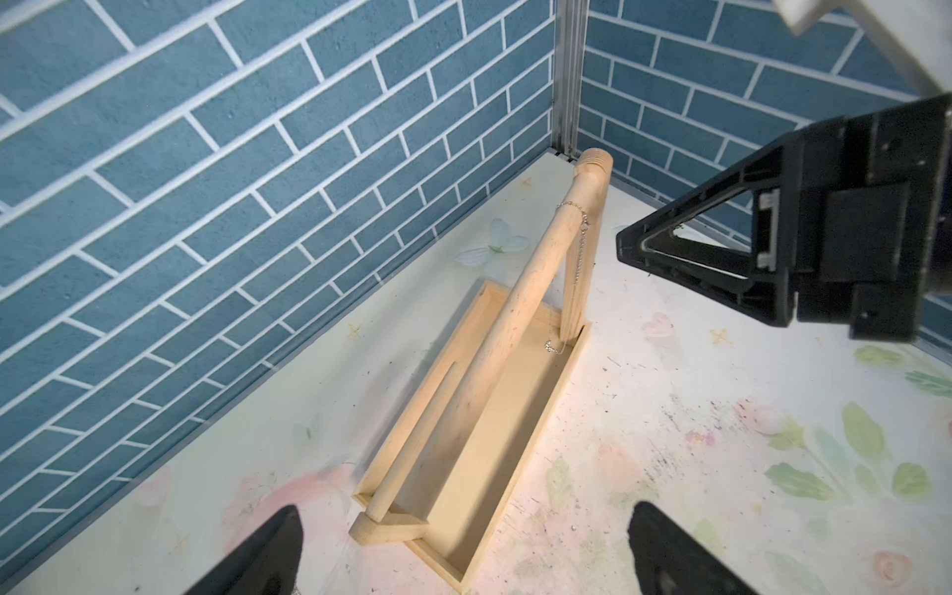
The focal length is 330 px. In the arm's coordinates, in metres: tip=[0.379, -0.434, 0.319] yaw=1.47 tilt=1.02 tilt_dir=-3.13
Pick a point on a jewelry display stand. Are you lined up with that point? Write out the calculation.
Jewelry display stand: at (513, 320)
Spot straight below the gripper: (515, 526)
Gap right in the picture ≈ 0.017 m
Gap up in the picture ≈ 0.088 m
Picture right, in the arm's axes = (cos(yaw), sin(yaw)) = (cos(1.47), sin(1.47)) = (0.101, 0.995)
Picture up, in the arm's axes = (-sin(yaw), cos(yaw)) = (-0.995, 0.101)
Move = gap right × picture right + gap up × picture up = 0.017 × (0.101, 0.995) + 0.088 × (-0.995, 0.101) = (-0.086, 0.026) m
New position = tip + move = (0.379, -0.434) + (-0.086, 0.026) = (0.293, -0.408) m
Distance to move = √((-0.086)² + 0.026²) = 0.090 m
Lined up (within 0.02 m)? 0.090 ≥ 0.02, so no
